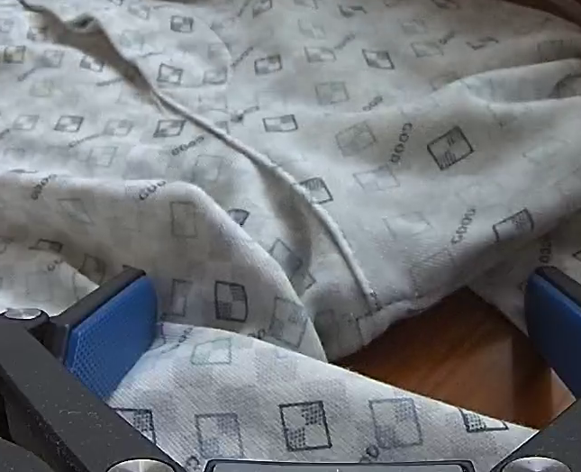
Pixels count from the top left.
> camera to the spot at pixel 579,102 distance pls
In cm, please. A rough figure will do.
17
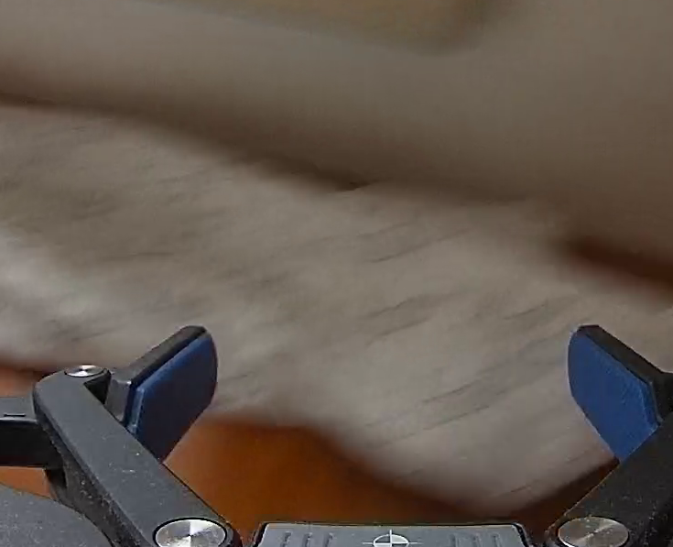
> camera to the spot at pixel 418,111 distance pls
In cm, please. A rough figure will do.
26
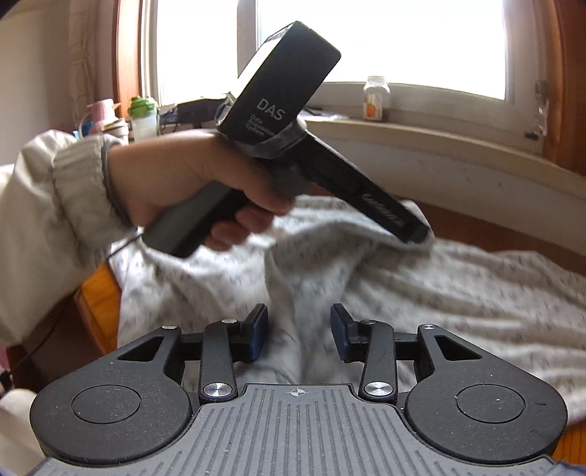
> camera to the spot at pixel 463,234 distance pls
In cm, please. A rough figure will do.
31
